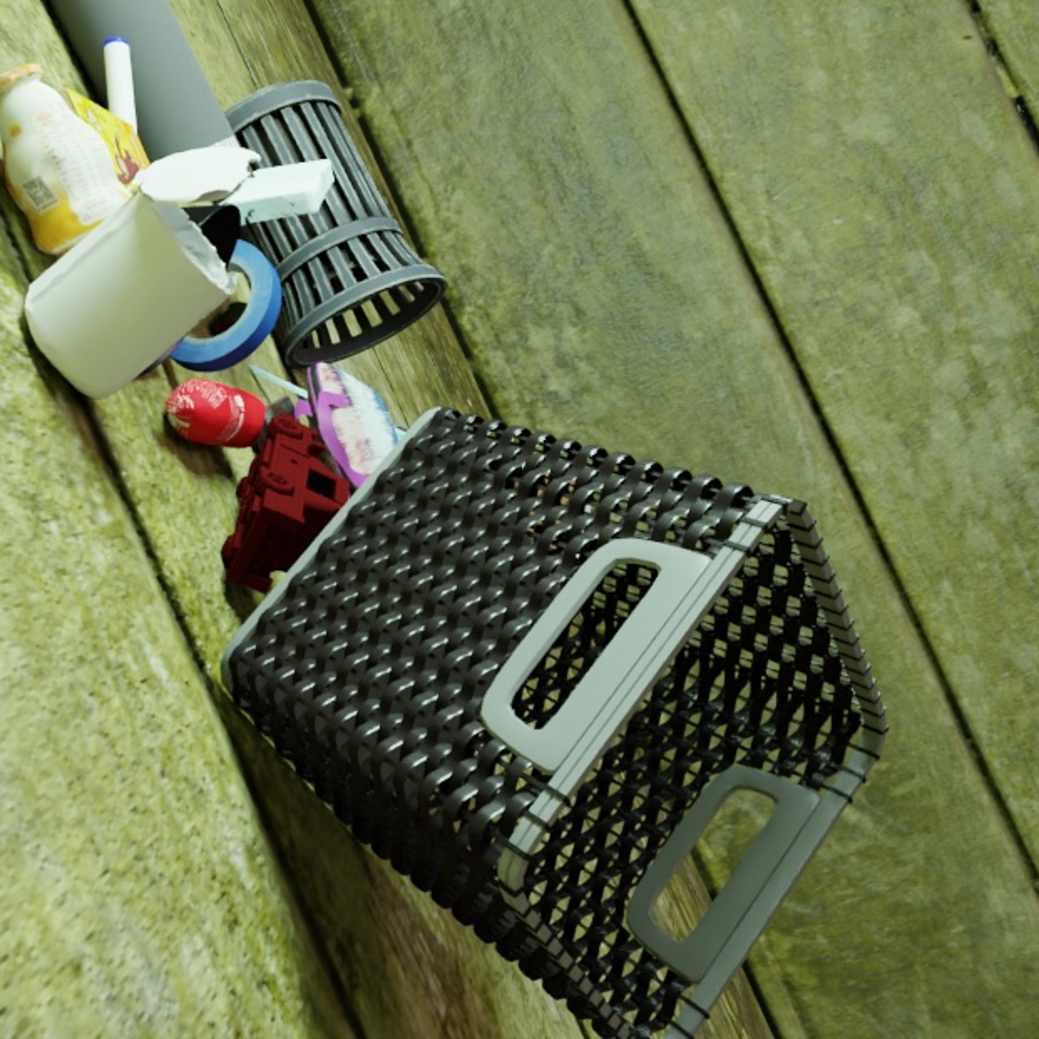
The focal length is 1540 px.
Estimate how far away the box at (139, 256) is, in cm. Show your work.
Edges: (48, 362), (256, 156)
Real size across the view: about 15.8 cm
Size in pixels = sqrt((256 - 48)^2 + (362 - 156)^2) = 293 px
Depth = focal length * real size / size in pixels = 1540 * 15.8 / 293 = 83.0 cm
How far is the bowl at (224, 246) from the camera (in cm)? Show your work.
Edges: (225, 203), (194, 370)
Real size across the view: about 10.6 cm
Size in pixels = sqrt((225 - 194)^2 + (370 - 203)^2) = 170 px
Depth = focal length * real size / size in pixels = 1540 * 10.6 / 170 = 96.0 cm
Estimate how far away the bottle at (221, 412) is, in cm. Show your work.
Edges: (165, 402), (264, 427)
Real size across the view: about 6.7 cm
Size in pixels = sqrt((264 - 165)^2 + (427 - 402)^2) = 102 px
Depth = focal length * real size / size in pixels = 1540 * 6.7 / 102 = 101.2 cm
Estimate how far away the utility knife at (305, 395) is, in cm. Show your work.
Edges: (250, 369), (402, 428)
Real size across the view: about 13.7 cm
Size in pixels = sqrt((402 - 250)^2 + (428 - 369)^2) = 163 px
Depth = focal length * real size / size in pixels = 1540 * 13.7 / 163 = 129.4 cm
